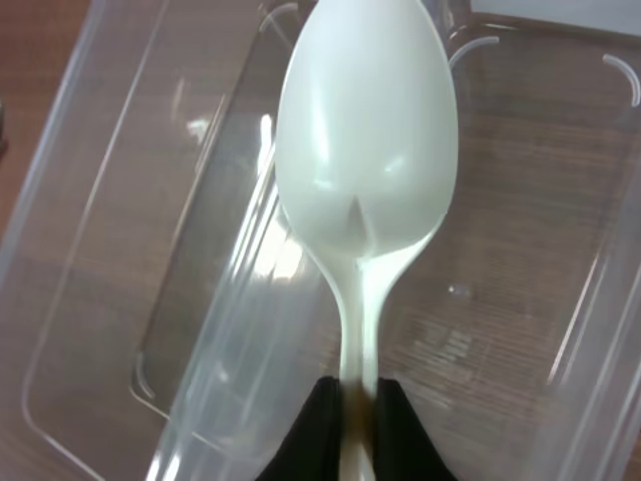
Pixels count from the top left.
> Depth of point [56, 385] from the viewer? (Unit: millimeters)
333mm
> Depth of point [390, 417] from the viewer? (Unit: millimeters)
72mm
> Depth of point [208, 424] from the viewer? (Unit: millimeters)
276mm
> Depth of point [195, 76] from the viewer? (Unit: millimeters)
323mm
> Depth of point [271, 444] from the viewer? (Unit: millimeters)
257mm
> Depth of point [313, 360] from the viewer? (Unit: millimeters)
254mm
